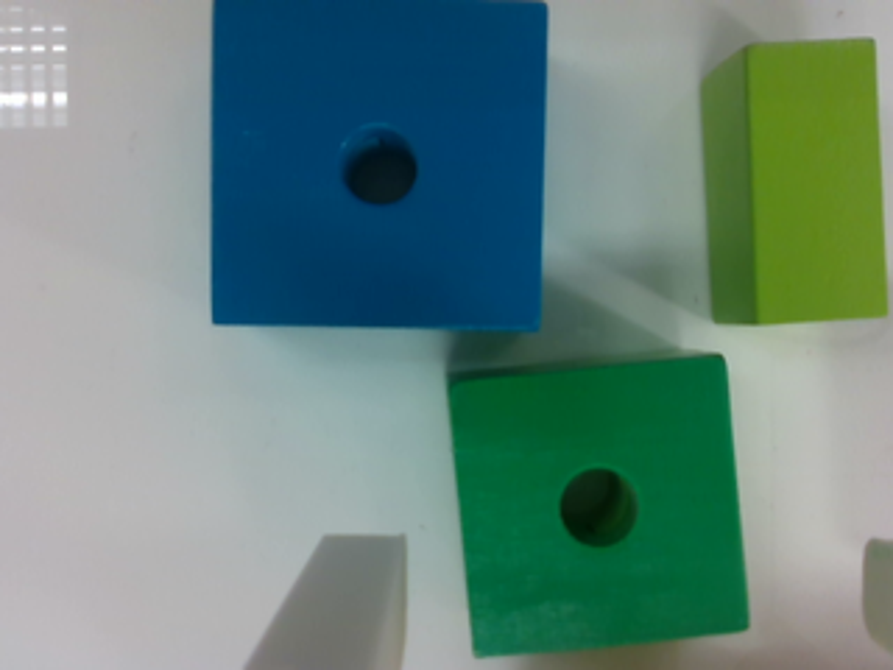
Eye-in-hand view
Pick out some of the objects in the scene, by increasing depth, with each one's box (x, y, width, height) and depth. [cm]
- green block with hole: [703, 39, 184, 285], 18.3 cm
- blue wooden block: [212, 0, 335, 329], 20.0 cm
- green block with hole: [449, 355, 299, 301], 21.0 cm

